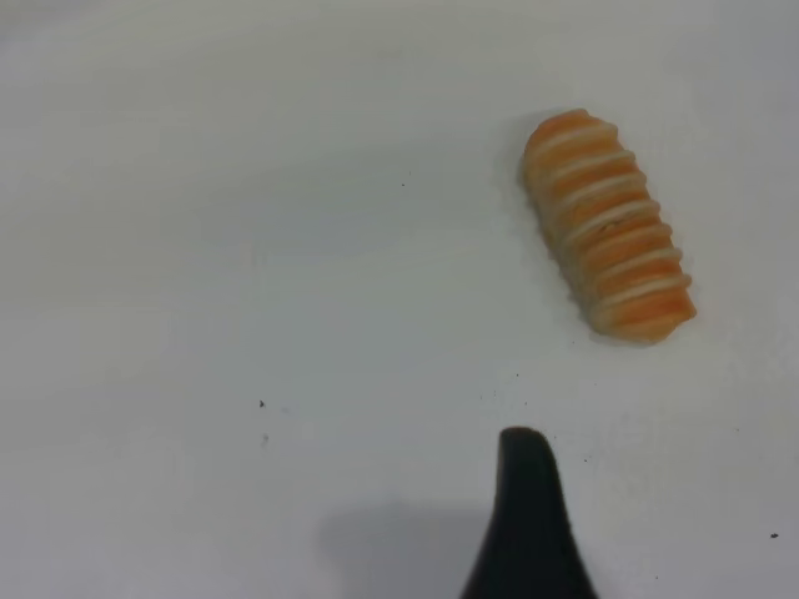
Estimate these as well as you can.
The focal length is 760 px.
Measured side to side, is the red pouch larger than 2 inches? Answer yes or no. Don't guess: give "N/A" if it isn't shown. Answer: N/A
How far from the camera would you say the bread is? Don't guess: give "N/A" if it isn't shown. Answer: 16.9 inches
